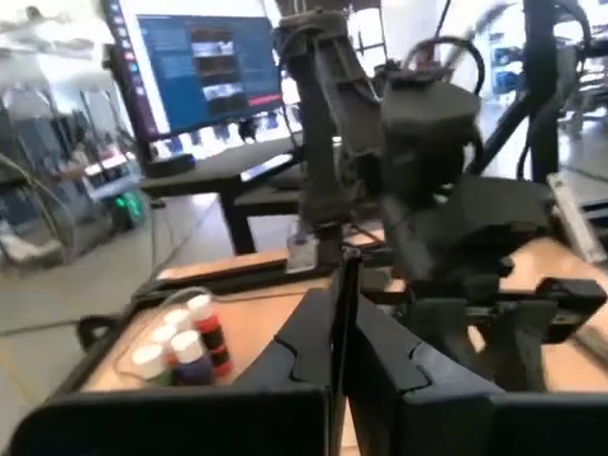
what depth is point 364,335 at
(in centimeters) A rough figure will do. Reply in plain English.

The camera is separated from point 364,335 by 8 centimetres.

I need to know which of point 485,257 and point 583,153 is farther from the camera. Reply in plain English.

Between point 485,257 and point 583,153, the one lying at greater depth is point 583,153.

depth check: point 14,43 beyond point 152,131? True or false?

true

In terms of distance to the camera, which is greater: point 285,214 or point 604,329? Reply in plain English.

Of point 285,214 and point 604,329, the more distant from the viewpoint is point 285,214.

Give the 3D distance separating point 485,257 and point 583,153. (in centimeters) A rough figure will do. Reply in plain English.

In the real scene, point 485,257 and point 583,153 are separated by 438 centimetres, point to point.

